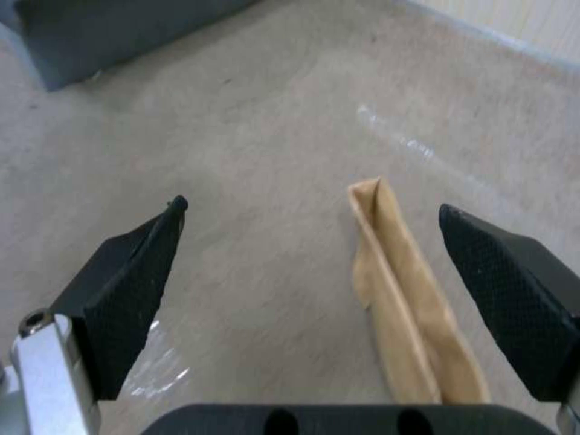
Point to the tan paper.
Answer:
(411, 301)

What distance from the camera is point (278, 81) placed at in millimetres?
494

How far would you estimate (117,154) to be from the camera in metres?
0.398

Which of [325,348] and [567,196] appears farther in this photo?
[567,196]

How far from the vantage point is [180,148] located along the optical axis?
1.332 feet

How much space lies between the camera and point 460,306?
284mm

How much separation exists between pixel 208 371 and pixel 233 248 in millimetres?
99

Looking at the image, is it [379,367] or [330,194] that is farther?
[330,194]

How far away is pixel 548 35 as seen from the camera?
58.8cm

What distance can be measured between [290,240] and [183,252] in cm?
11.5

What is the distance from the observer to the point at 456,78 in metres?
0.518

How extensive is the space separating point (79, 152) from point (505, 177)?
56.7cm

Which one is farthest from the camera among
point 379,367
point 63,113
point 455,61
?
point 455,61

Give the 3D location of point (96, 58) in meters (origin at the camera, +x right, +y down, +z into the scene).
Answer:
(-0.335, -0.207, 0.503)

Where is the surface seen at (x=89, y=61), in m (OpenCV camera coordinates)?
(-0.344, -0.201, 0.497)

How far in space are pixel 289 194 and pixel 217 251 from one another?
100mm

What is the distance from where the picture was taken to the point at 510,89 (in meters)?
0.504

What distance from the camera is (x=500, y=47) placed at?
1.930ft
